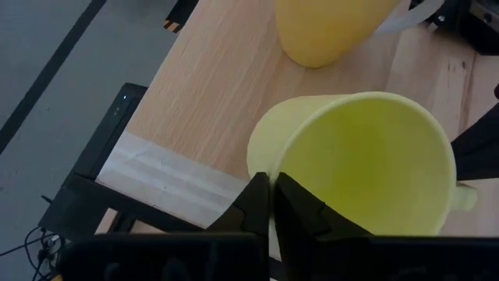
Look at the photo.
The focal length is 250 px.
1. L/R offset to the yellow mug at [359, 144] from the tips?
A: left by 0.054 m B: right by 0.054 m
B
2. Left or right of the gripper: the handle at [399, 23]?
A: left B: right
B
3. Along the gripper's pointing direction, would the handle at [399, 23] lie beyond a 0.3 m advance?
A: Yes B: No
B
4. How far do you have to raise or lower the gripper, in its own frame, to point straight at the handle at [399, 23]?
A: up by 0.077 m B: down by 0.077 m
A
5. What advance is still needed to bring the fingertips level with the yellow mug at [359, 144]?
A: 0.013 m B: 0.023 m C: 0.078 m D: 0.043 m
D
